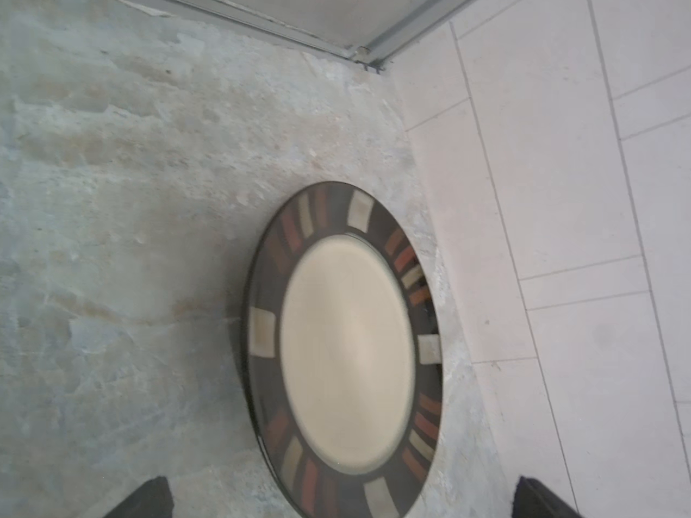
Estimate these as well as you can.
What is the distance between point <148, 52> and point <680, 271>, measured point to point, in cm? about 48.7 centimetres
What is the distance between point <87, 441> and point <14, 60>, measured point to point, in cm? about 14.6 centimetres
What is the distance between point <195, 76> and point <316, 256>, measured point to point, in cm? about 12.2 centimetres
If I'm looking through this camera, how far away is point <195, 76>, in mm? about 221 millimetres
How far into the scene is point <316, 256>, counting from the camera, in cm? about 24.7 centimetres
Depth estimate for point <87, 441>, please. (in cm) about 13.8 centimetres
